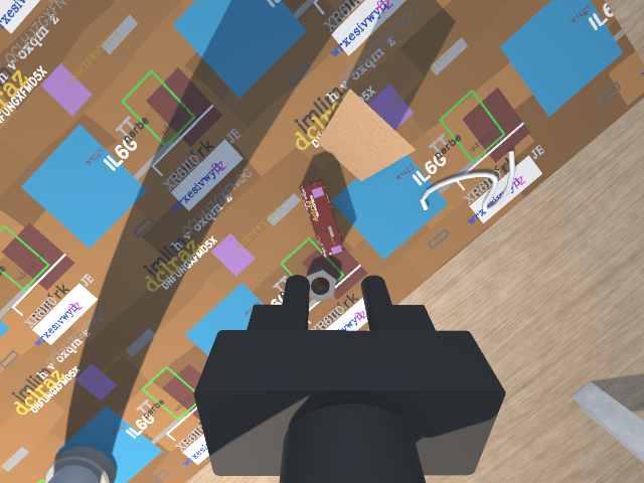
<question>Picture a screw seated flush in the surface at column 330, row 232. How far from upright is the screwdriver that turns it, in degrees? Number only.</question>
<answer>0</answer>
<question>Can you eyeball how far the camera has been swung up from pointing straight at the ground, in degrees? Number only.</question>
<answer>12</answer>
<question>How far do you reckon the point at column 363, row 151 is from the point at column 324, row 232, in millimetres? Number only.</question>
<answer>105</answer>
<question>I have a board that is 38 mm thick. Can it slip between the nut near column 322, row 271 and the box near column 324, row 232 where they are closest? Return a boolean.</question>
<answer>false</answer>
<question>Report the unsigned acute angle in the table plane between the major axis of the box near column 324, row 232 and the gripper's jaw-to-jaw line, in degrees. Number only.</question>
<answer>71</answer>
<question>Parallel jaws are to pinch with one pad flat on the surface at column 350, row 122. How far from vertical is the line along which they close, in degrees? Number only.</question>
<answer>75</answer>
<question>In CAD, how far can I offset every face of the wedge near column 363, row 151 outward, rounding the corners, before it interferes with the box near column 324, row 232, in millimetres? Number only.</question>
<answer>31</answer>
